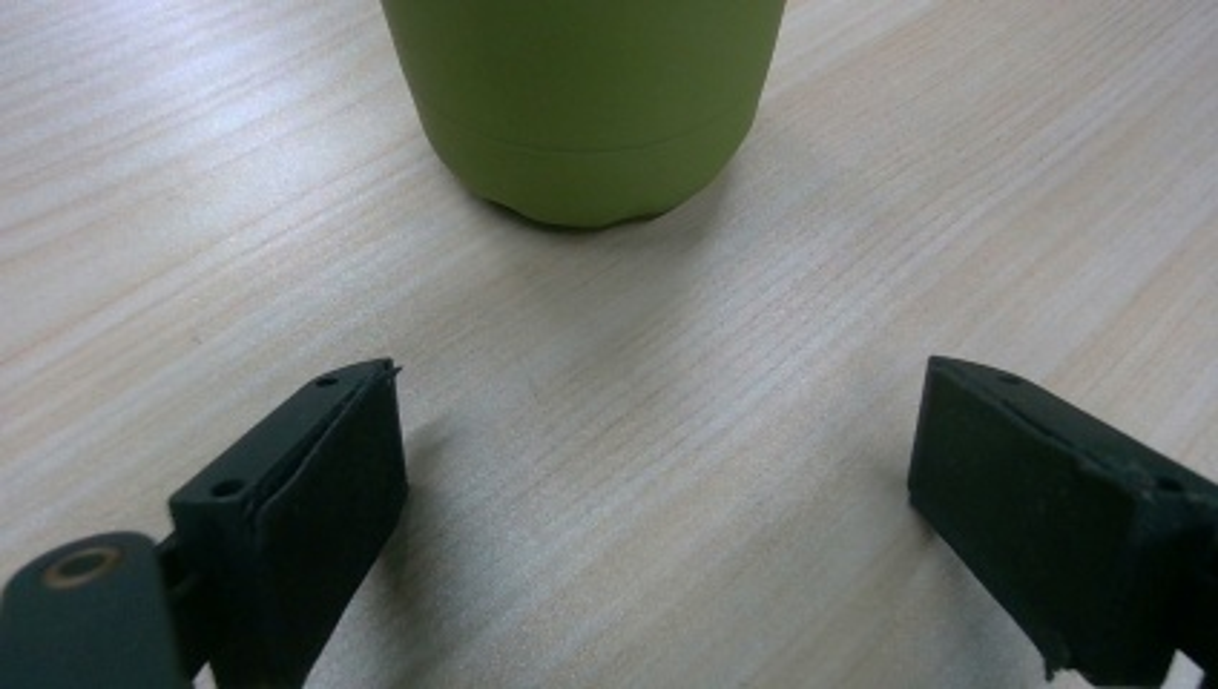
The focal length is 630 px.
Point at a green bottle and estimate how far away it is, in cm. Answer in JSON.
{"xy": [584, 96], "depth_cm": 9.4}
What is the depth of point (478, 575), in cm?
9.6
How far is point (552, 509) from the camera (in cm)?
10.1
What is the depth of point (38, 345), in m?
0.11
